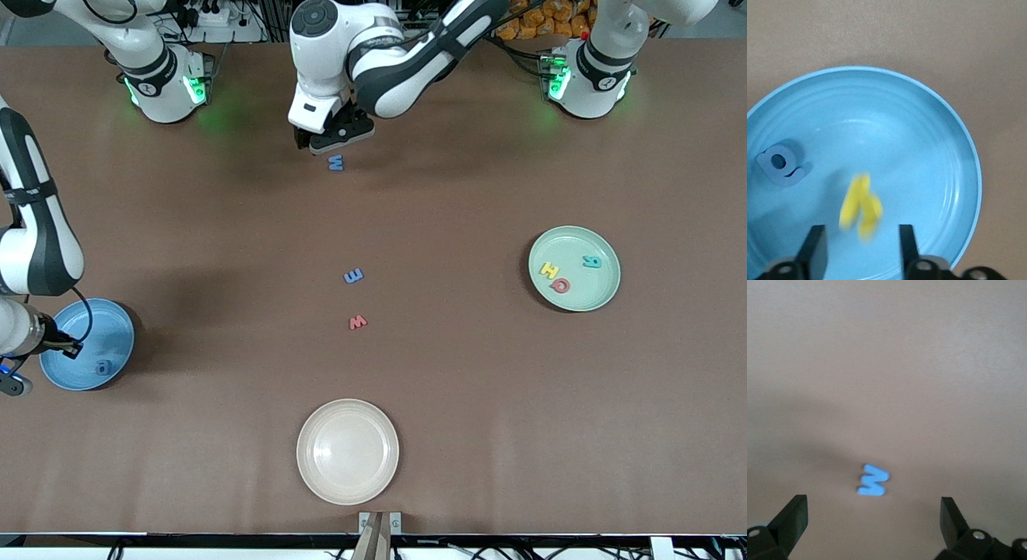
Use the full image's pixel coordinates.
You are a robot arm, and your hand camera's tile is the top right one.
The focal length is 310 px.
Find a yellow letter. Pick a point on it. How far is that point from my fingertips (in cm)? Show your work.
Where the fingertips would meet: at (862, 239), depth: about 16.4 cm
Yellow letter: at (865, 208), depth: about 24.2 cm
Forward = object depth - fingertip depth = 24.2 - 16.4 = 7.8 cm
Right of the fingertips: about -0.3 cm
Down from the fingertips: about 0.4 cm
Total distance = sqrt(forward^2 + right^2 + down^2) = sqrt(7.8^2 + (-0.3)^2 + 0.4^2) = 7.8 cm
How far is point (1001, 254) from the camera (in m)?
0.28
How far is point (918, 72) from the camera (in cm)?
24.5
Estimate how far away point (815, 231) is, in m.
0.15
